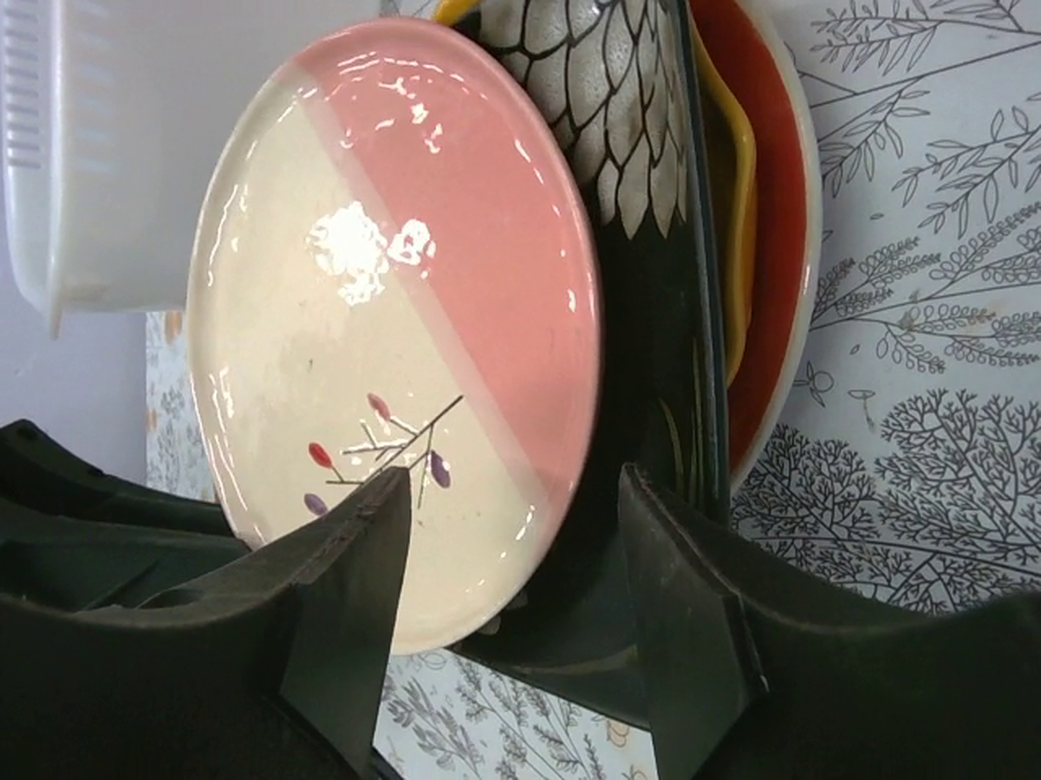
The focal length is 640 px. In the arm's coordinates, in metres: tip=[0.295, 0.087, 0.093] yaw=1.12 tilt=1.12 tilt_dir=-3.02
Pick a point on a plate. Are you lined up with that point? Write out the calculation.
Plate: pixel (396, 291)
Going straight down, the gripper lands at: (558, 473)
Gap right in the image: about -0.065 m
Gap up in the image: about 0.052 m
Image right, in the arm's axes = (cos(yaw), sin(yaw)) = (cos(1.12), sin(1.12)) = (0.436, 0.900)
Image up, in the arm's axes = (-sin(yaw), cos(yaw)) = (-0.900, 0.436)
Move = gap right * image right + gap up * image up = -0.065 * (0.436, 0.900) + 0.052 * (-0.900, 0.436) = (-0.075, -0.036) m
Target = tip + move = (0.295, 0.087) + (-0.075, -0.036) = (0.220, 0.051) m
Distance to move = sqrt((-0.075)^2 + (-0.036)^2) = 0.083 m
Lined up (within 0.02 m)? 0.083 >= 0.02, so no
